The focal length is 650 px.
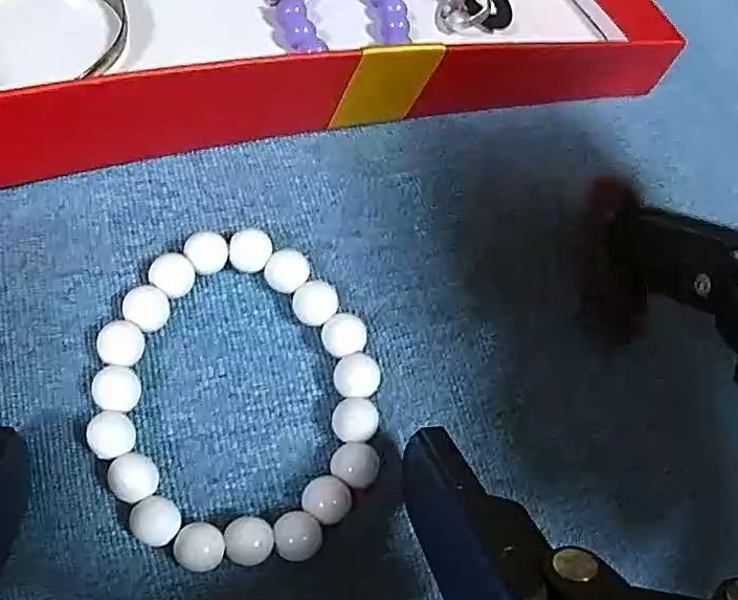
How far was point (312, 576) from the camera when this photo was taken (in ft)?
0.39

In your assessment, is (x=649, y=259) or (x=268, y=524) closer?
(x=268, y=524)

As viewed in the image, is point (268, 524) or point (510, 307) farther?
point (510, 307)

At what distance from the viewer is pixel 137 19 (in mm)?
166

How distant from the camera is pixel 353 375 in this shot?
132 millimetres

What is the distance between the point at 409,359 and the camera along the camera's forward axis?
0.14 metres

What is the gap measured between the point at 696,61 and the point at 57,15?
28.5cm

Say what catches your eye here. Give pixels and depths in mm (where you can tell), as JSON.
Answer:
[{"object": "white bead bracelet", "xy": [235, 398]}, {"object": "purple bead bracelet", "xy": [339, 3]}, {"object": "silver bangle", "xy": [19, 29]}, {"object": "red tray", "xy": [170, 123], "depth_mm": 137}]

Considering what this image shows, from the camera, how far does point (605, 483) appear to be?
14.7 centimetres

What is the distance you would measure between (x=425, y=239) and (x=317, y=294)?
0.04 metres

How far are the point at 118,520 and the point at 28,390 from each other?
0.105 ft

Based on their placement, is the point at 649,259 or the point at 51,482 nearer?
the point at 51,482

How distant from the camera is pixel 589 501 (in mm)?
144

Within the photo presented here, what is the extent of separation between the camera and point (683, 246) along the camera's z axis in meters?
0.15

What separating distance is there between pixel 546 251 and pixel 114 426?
12.0 centimetres

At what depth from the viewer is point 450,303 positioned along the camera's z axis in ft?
0.51

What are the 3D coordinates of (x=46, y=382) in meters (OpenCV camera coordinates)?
(-0.063, 0.017, 0.116)

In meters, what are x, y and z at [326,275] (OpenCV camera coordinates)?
(-0.010, -0.005, 0.147)
